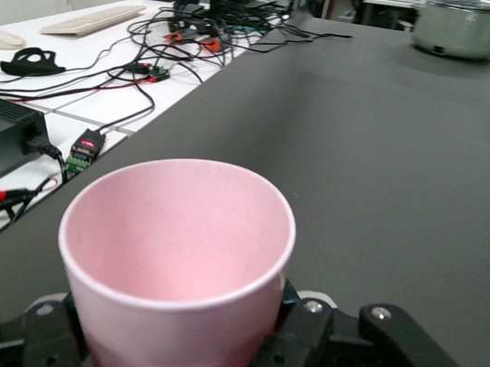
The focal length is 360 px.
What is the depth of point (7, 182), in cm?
41.9
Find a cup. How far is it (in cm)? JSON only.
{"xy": [178, 248], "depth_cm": 14.6}
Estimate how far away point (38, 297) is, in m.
0.288
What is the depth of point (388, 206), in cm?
41.6
